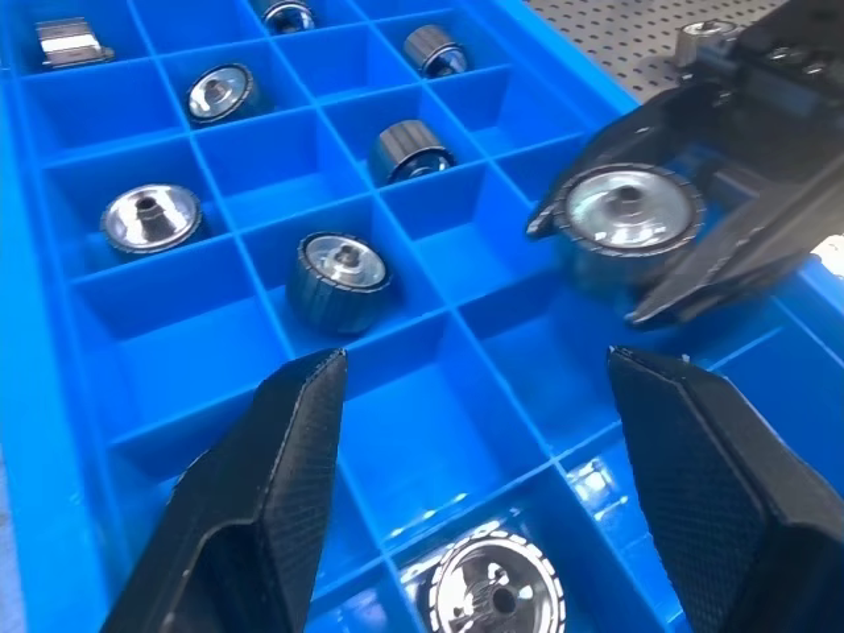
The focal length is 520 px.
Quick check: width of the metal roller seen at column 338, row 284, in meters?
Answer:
0.034
